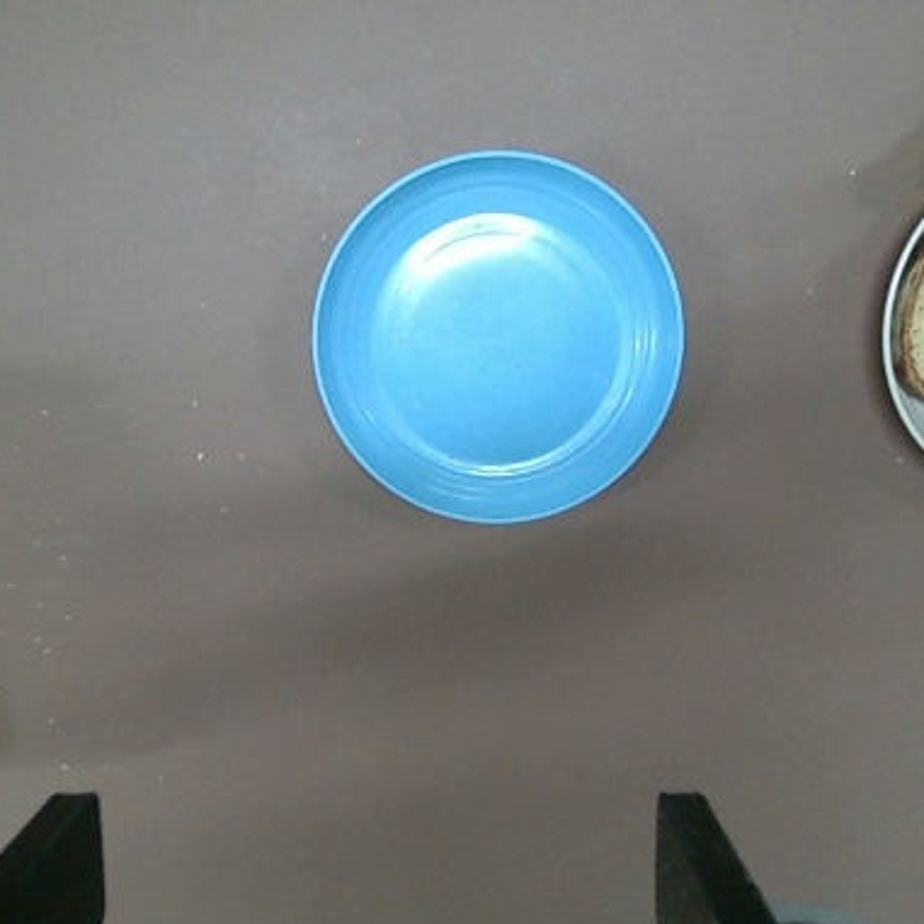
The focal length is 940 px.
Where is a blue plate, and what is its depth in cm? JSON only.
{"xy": [495, 306], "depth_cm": 51.5}
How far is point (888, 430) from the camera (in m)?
0.537
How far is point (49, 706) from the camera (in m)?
0.564
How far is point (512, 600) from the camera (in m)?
0.554
